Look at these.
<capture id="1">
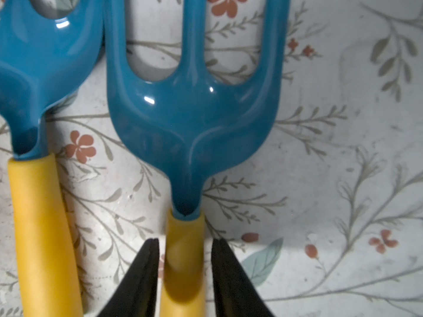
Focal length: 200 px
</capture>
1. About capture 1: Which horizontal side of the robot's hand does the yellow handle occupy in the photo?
left
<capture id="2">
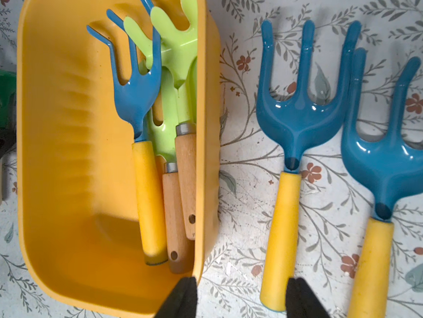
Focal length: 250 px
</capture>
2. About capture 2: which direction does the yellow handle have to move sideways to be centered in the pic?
left
